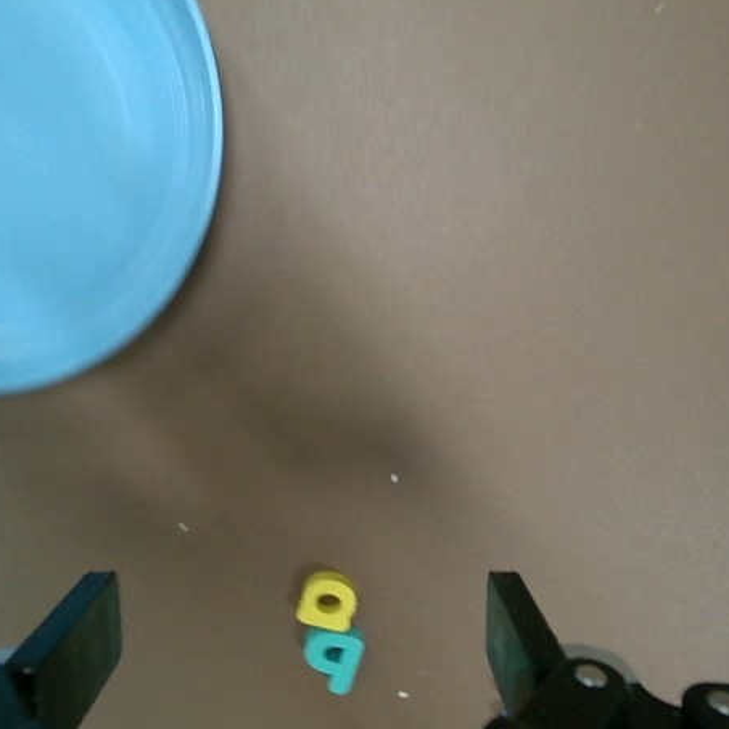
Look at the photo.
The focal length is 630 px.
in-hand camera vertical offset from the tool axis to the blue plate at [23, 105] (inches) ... up by 5.8
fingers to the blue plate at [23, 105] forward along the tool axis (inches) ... 3.1
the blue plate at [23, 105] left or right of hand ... left
